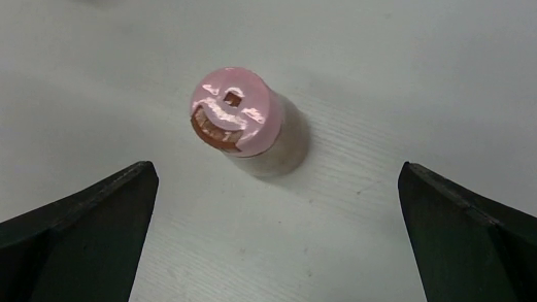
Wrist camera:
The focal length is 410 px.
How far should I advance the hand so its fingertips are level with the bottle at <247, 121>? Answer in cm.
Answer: 5.7
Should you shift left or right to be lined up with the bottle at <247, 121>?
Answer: left
